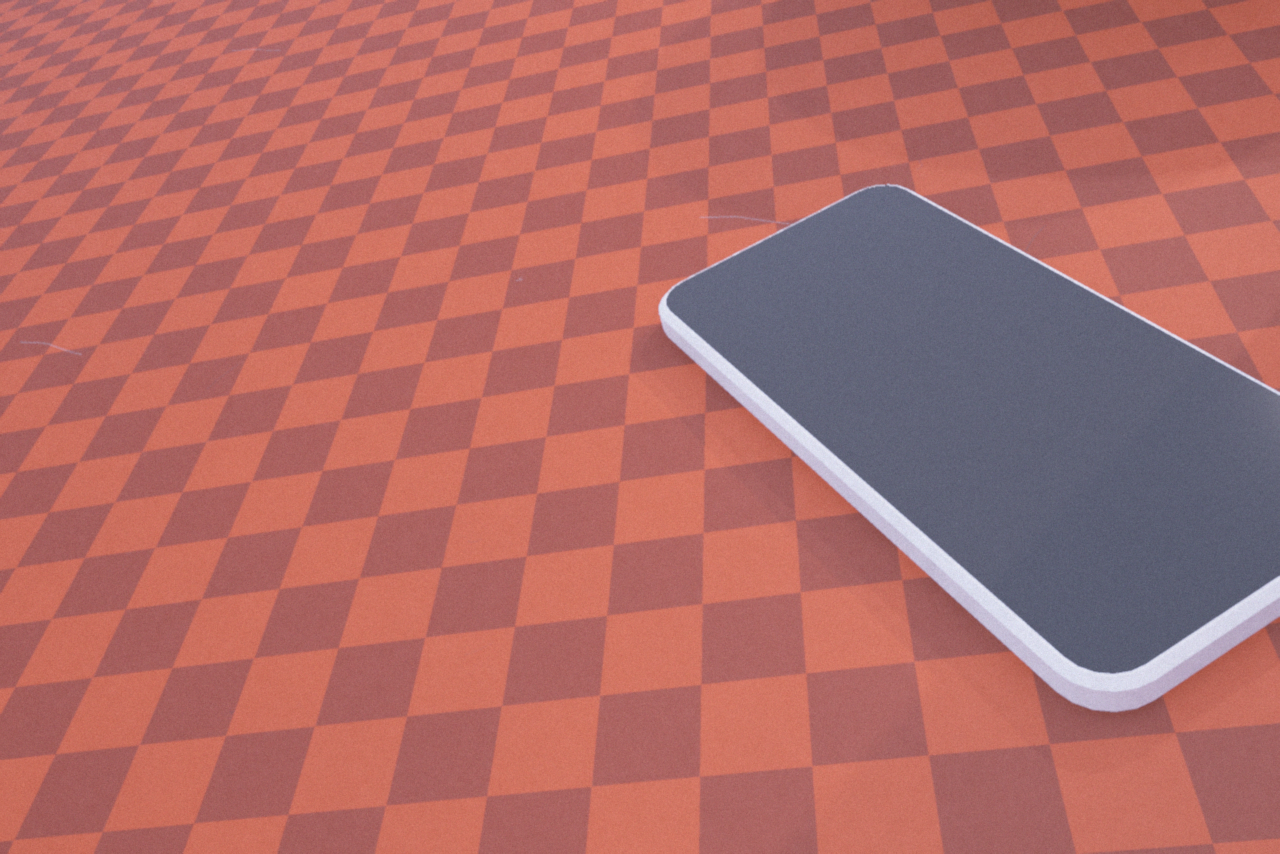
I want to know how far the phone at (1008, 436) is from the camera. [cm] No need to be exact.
Roughly 22 centimeters
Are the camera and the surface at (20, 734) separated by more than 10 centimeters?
Yes
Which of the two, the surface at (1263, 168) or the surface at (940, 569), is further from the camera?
The surface at (1263, 168)
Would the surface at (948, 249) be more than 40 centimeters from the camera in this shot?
No
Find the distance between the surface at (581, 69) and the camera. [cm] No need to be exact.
Roughly 41 centimeters
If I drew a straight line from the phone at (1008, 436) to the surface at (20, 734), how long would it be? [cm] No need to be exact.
Roughly 20 centimeters
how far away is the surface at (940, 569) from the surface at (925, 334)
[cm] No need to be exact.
Roughly 6 centimeters
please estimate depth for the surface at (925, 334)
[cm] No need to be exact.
Roughly 25 centimeters
